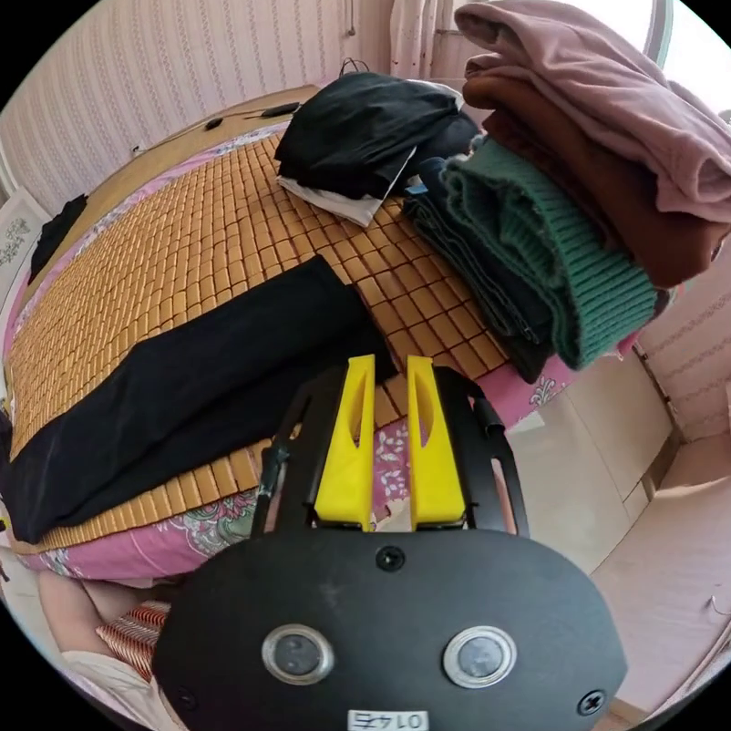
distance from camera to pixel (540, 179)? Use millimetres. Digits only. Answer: 147
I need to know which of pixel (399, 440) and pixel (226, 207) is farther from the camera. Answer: pixel (226, 207)
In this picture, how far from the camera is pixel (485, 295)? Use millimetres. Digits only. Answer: 242
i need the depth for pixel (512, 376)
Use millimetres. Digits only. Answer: 251
